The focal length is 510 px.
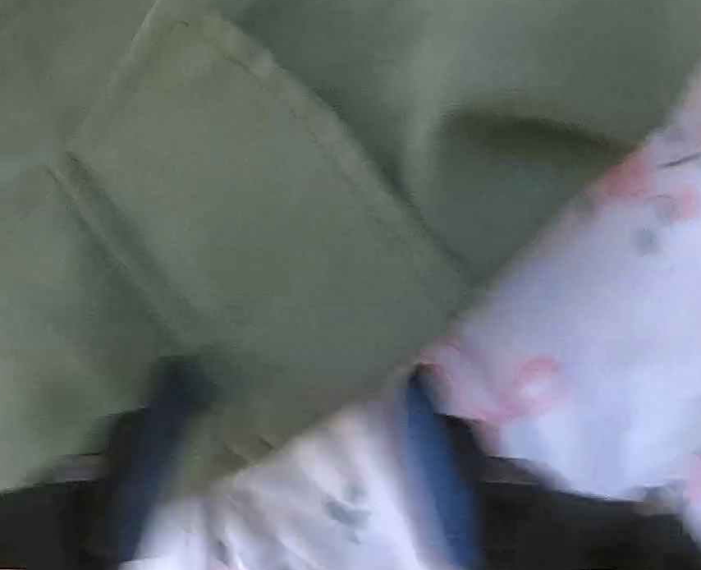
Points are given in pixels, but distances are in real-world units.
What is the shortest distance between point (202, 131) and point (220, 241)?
0.025 m

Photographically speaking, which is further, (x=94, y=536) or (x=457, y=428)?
(x=457, y=428)

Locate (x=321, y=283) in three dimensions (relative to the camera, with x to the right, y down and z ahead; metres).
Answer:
(-0.006, 0.000, 0.107)

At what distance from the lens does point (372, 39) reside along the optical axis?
0.101 meters

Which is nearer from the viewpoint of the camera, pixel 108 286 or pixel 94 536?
pixel 94 536

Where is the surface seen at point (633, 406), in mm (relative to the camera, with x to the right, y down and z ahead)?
(72, 31, 112)

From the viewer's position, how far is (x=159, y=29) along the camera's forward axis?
105 millimetres

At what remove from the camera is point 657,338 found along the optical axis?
108 millimetres

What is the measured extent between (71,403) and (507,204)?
0.387 feet

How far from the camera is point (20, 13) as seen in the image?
109mm

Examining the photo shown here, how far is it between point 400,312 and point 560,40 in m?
0.065

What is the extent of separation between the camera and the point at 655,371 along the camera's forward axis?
0.110 m

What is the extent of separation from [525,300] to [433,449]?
4.1 centimetres

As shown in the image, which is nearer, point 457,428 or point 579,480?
point 457,428

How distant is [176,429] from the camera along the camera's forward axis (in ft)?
0.336

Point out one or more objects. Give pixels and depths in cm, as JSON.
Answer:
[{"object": "floral bed sheet", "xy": [700, 294], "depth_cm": 10.5}]

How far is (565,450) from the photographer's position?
0.115m

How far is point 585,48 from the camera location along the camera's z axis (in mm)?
87
